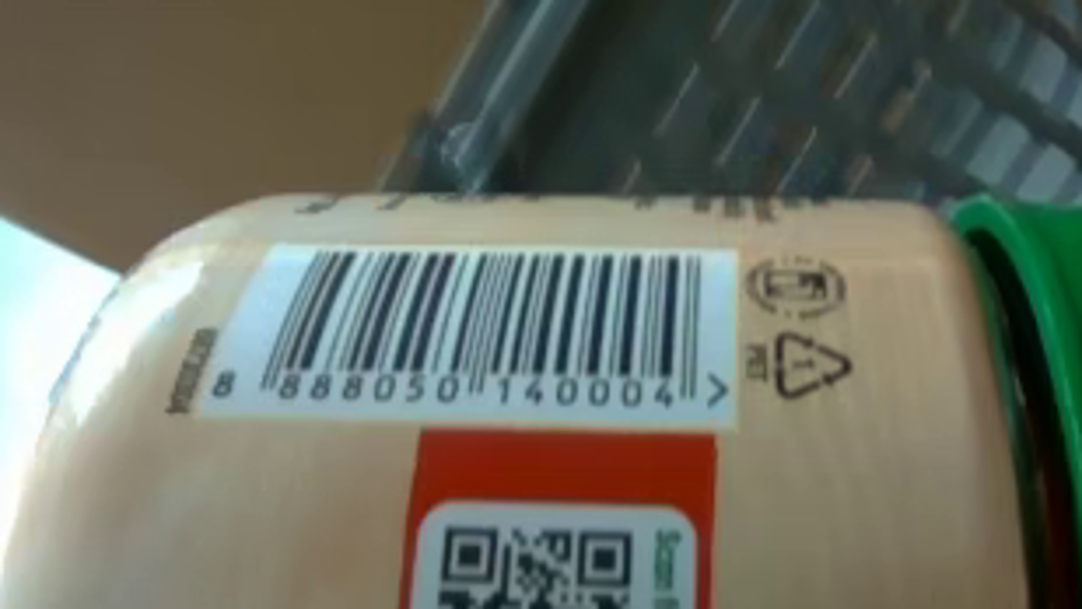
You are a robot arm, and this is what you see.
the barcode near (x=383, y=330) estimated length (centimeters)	3.2
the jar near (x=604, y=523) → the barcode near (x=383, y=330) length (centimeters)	2.0
